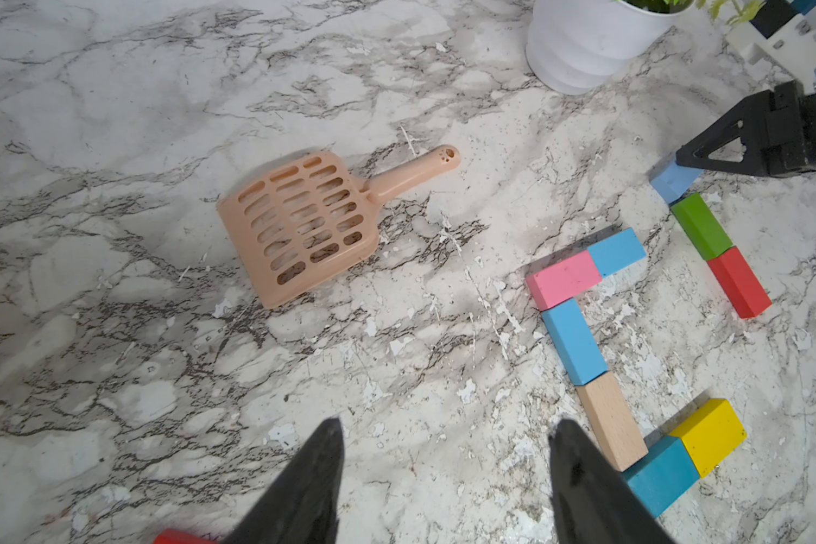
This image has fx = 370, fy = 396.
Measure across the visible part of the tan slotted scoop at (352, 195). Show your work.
True span ~ 18.4 cm
Edge pixels: (240, 257), (446, 145)
Span in pixels = sqrt((446 - 240)**2 + (257 - 145)**2) = 234 px
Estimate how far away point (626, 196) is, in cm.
37.4
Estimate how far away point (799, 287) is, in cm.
39.2
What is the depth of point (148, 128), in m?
0.279
